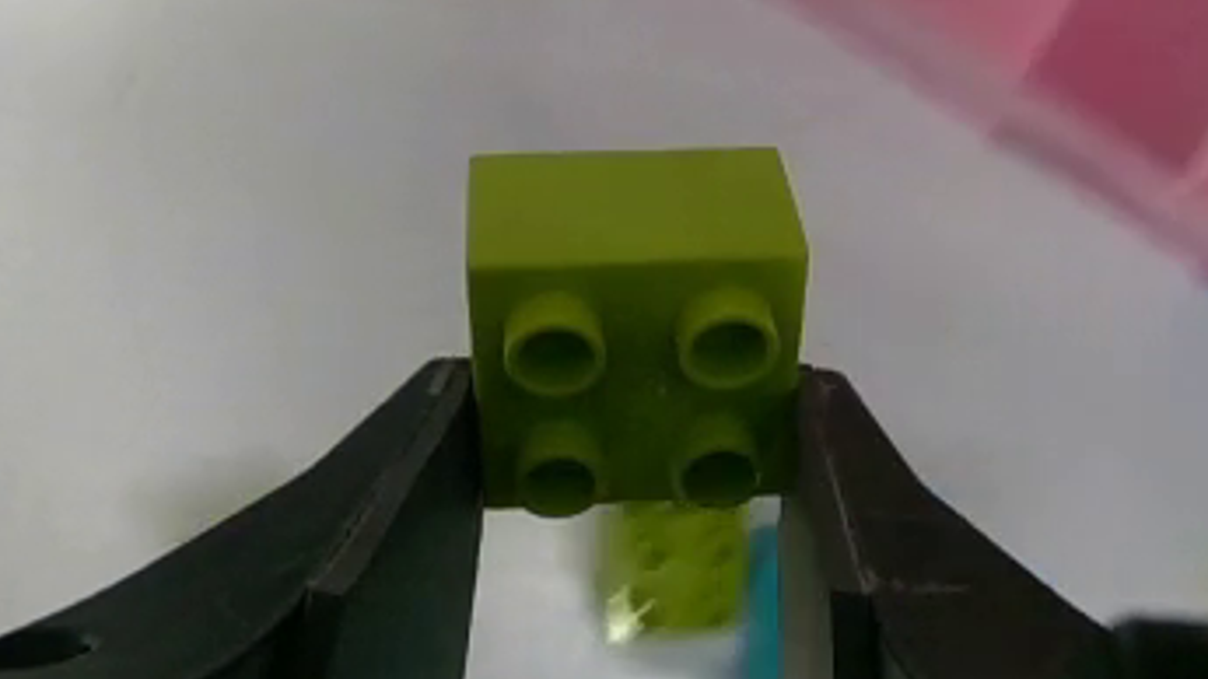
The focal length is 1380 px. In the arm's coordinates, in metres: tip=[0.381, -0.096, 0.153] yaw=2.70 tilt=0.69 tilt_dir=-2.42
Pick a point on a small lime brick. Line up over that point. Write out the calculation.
Small lime brick: pixel (639, 278)
Spot straight below the gripper: (609, 401)
Error right in the image ≈ -0.002 m
Error up in the image ≈ 0.018 m
Image right, in the arm's axes = (cos(yaw), sin(yaw)) = (cos(2.70), sin(2.70)) = (-0.904, 0.427)
Image up, in the arm's axes = (-sin(yaw), cos(yaw)) = (-0.427, -0.904)
Move = error right · image right + error up · image up = -0.002 · (-0.904, 0.427) + 0.018 · (-0.427, -0.904) = (-0.006, -0.017) m
Target = tip + move = (0.381, -0.096) + (-0.006, -0.017) = (0.375, -0.113) m
Distance to move = √((-0.006)² + (-0.017)²) = 0.018 m
Lined up before the move (within 0.02 m)? 0.018 < 0.02, so yes
